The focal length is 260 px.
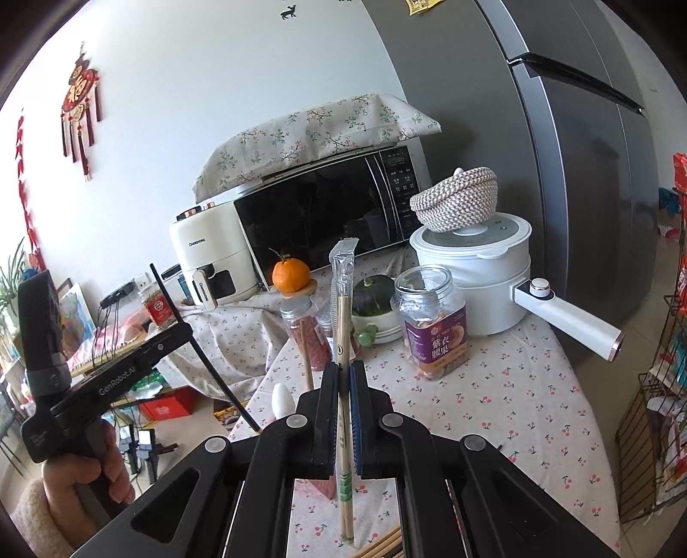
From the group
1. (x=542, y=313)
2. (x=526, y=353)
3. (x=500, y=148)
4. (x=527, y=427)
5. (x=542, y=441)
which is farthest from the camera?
(x=500, y=148)

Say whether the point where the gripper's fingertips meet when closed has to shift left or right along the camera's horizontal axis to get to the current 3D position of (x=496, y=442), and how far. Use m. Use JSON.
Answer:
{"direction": "right", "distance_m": 0.194}

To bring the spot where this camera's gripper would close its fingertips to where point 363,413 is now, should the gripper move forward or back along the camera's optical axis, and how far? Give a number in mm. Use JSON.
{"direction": "back", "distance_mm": 46}

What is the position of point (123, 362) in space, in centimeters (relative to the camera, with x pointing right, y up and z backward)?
(-13.9, -3.8, -11.9)

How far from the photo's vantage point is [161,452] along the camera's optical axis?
27.25 inches

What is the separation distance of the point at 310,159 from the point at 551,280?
23.97 inches

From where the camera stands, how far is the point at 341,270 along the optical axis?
0.160 meters

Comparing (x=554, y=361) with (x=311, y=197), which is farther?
(x=311, y=197)

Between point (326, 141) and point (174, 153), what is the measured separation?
66.3cm

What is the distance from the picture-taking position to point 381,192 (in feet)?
1.930

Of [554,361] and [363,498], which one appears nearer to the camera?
[363,498]

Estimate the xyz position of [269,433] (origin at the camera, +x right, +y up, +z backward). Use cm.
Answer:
(-2.3, -4.0, -7.1)

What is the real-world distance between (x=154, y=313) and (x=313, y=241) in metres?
0.566

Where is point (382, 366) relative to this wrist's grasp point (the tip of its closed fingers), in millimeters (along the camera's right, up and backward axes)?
(67, -81, -341)

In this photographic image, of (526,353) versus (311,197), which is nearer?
(526,353)

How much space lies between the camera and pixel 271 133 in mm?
489

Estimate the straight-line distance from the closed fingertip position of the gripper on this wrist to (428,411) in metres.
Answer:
0.285

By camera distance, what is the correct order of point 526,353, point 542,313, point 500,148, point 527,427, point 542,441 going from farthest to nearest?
point 500,148 → point 526,353 → point 542,313 → point 527,427 → point 542,441

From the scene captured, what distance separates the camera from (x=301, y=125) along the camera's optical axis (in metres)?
0.487

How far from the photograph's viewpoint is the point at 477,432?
0.292 meters

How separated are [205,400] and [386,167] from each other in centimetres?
113.1

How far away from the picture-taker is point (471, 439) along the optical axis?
0.217 feet

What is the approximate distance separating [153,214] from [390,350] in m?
1.002

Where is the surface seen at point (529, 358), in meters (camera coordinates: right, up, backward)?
(0.306, -0.094, -0.356)

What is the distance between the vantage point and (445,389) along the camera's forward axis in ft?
1.245

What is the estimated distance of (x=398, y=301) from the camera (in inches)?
15.44

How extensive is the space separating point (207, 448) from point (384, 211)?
631mm
